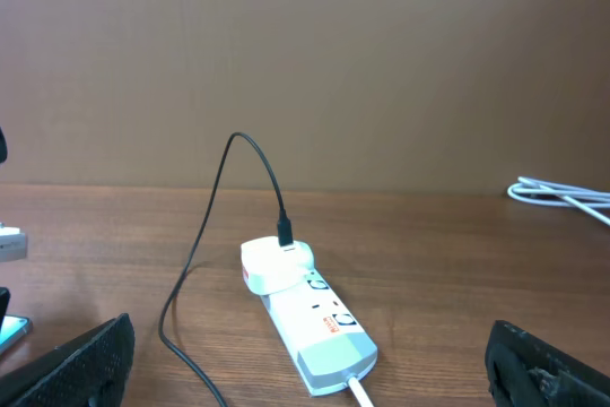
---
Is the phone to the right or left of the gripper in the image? left
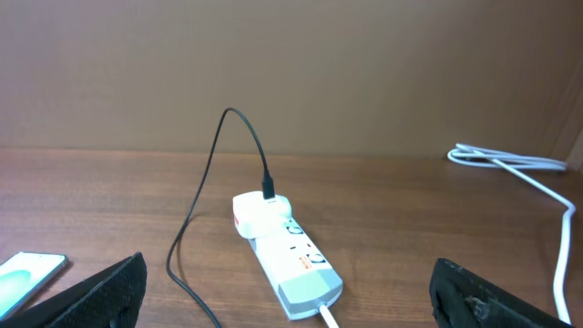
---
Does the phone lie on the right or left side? left
